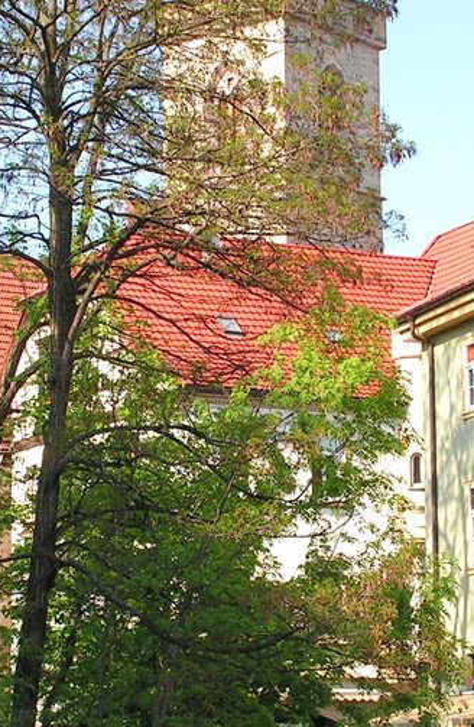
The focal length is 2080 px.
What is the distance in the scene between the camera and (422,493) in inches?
1717

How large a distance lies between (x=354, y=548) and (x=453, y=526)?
260cm

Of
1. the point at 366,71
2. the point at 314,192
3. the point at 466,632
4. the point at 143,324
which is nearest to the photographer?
the point at 314,192

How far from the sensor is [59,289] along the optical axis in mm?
26035

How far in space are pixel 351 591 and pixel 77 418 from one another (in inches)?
188

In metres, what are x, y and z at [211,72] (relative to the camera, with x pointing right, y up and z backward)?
(-0.31, 3.56, -25.65)

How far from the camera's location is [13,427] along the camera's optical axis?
1178 inches

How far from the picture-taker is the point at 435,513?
4127 cm

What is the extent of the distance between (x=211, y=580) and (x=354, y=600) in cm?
481

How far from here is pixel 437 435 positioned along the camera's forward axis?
41.3 m

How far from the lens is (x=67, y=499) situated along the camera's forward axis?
92.0ft

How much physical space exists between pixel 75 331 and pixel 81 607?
348 cm

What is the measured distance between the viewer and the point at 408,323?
41.9 m

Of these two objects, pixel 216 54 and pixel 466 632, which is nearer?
pixel 216 54

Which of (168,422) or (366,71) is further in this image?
(366,71)

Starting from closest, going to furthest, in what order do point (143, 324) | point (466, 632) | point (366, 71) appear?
1. point (143, 324)
2. point (466, 632)
3. point (366, 71)

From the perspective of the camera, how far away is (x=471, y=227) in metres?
44.3

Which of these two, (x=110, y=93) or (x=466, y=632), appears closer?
(x=110, y=93)

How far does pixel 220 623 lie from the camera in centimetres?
2493

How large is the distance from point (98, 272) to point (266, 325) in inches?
809

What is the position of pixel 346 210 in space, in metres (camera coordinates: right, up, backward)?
(1.29, 1.81, -24.63)

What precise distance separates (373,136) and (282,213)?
1624 millimetres

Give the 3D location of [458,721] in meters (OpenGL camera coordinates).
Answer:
(3.84, -6.21, -35.80)
